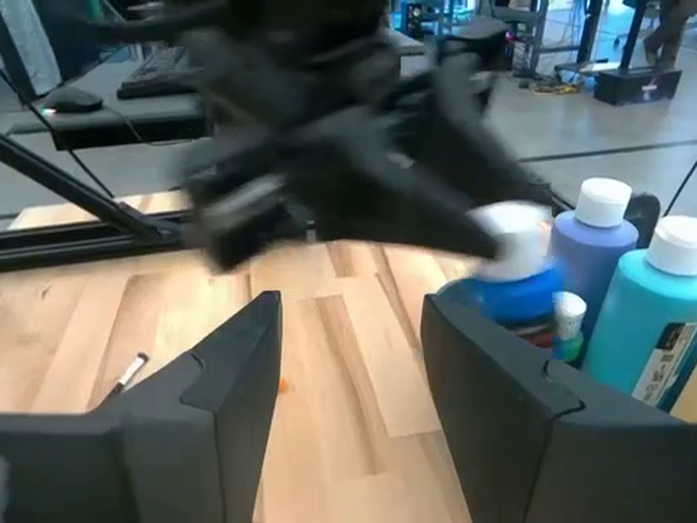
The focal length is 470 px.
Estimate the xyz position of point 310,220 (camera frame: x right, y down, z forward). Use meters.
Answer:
(-0.016, -0.017, 0.195)

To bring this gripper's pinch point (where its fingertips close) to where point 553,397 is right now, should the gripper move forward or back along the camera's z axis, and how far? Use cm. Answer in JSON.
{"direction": "back", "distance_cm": 4.5}

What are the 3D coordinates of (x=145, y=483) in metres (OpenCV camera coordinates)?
(-0.017, 0.019, 0.039)

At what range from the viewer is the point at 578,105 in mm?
3862

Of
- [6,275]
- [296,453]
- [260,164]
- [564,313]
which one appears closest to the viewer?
[260,164]

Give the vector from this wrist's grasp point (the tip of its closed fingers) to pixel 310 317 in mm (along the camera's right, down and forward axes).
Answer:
(-41, 35, 349)

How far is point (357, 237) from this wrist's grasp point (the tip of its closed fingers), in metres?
0.087

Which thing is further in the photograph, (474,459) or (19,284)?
(19,284)

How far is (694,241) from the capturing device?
9.93 inches

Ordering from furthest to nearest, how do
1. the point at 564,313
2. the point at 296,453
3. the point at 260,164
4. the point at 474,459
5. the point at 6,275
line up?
the point at 6,275 → the point at 296,453 → the point at 564,313 → the point at 260,164 → the point at 474,459

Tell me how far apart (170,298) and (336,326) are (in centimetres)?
18.2

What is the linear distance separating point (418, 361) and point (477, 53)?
257mm

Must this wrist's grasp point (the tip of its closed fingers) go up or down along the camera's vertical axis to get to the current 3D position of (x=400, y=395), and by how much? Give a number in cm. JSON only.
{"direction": "down", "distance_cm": 8.7}

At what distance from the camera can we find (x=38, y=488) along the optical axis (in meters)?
0.033

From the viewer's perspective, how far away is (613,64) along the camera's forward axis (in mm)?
4078

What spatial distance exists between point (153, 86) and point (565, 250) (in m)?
0.885

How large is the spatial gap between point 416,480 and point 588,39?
486.5 cm

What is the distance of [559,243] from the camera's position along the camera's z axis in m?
0.316

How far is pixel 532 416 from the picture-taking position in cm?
6.5

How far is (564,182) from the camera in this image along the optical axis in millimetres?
2708

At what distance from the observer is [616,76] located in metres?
3.743

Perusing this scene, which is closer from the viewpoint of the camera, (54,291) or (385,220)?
(385,220)

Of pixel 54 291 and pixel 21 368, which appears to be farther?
pixel 54 291

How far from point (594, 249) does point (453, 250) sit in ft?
0.531

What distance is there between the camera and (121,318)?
0.459m

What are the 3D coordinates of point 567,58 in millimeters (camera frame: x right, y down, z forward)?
(2016, -1876, 4487)

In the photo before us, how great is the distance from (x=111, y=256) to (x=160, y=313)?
0.141 metres
